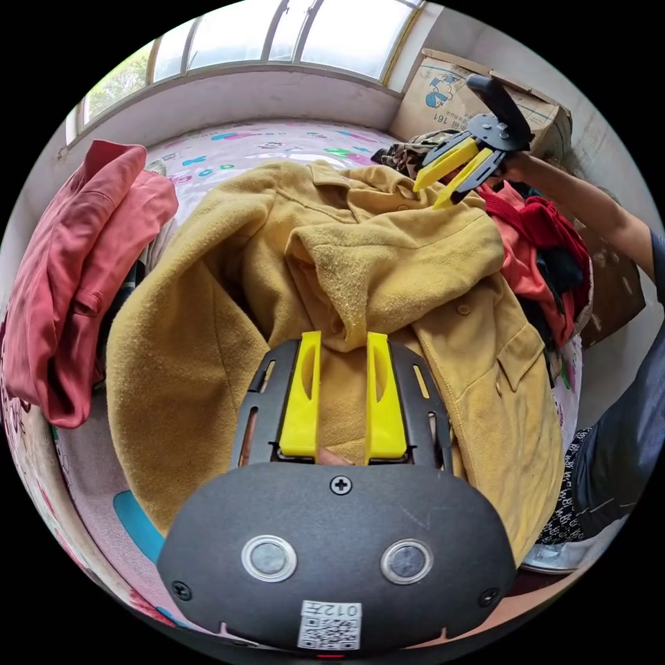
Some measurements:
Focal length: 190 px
Question: Given 2 inches, is the surface at (474, 470) nearer the camera than that?
A: Yes
B: No
Answer: B: No

Question: Given 2 inches, is the surface at (180, 280) nearer the camera than that?
A: Yes
B: No
Answer: B: No

Question: Given 30 inches, is the surface at (328, 187) nearer the camera than that?
A: Yes
B: No
Answer: A: Yes

Question: Given 9.8 inches, is the surface at (233, 357) nearer the camera than that?
A: No
B: Yes
Answer: B: Yes

Question: Given 20 inches, is the surface at (503, 396) nearer the camera than that?
A: No
B: Yes
Answer: B: Yes

